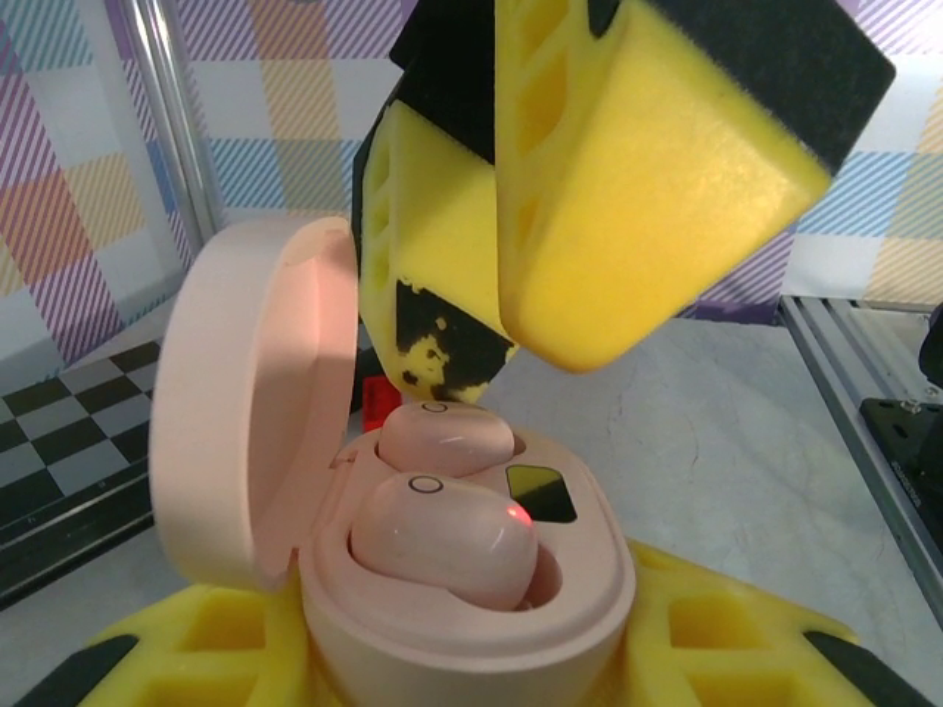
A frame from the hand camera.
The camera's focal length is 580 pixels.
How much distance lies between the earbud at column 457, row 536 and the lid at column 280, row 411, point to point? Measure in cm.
3.3
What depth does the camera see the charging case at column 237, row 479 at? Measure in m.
0.051
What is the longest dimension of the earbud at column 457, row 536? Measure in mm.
20
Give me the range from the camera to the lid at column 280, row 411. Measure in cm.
7.9
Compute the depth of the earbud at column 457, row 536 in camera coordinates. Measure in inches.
2.4
